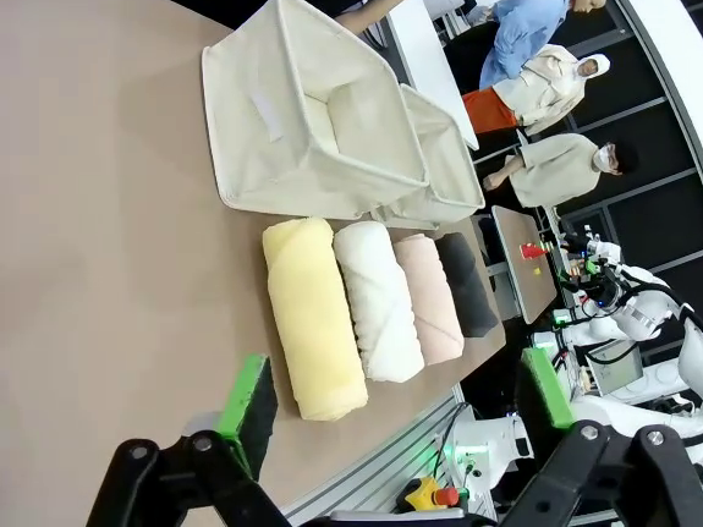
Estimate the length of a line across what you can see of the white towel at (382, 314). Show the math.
Actual size: about 21.0 cm
Endpoints: (359, 222), (399, 381)
Size in the image = sqrt((399 - 359)^2 + (381 - 222)^2) = 164 px
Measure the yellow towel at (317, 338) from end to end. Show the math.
Actual size: about 21.2 cm
Endpoints: (291, 220), (335, 419)
Size in the image = sqrt((335 - 291)^2 + (419 - 220)^2) = 204 px
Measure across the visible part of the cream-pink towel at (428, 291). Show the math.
Actual size: about 20.8 cm
Endpoints: (413, 236), (447, 360)
Size in the image = sqrt((447 - 413)^2 + (360 - 236)^2) = 129 px
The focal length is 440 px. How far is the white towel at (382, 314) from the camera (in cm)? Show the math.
Distance from the camera = focal length * actual size / size in the image = 440 * 21.0 / 164 = 56.3 cm
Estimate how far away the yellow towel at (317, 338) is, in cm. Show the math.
Distance from the camera = focal length * actual size / size in the image = 440 * 21.2 / 204 = 45.7 cm
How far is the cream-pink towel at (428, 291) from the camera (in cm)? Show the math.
Distance from the camera = focal length * actual size / size in the image = 440 * 20.8 / 129 = 70.9 cm
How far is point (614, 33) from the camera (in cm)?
373.1
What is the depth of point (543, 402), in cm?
11.1
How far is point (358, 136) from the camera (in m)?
0.69
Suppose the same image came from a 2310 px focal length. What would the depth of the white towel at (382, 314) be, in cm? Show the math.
Distance from the camera = focal length * actual size / size in the image = 2310 * 21.0 / 164 = 295.8 cm
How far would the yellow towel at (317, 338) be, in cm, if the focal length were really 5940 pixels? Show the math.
Distance from the camera = focal length * actual size / size in the image = 5940 * 21.2 / 204 = 617.3 cm
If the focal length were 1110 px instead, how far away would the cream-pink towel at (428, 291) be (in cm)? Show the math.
Distance from the camera = focal length * actual size / size in the image = 1110 * 20.8 / 129 = 179.0 cm
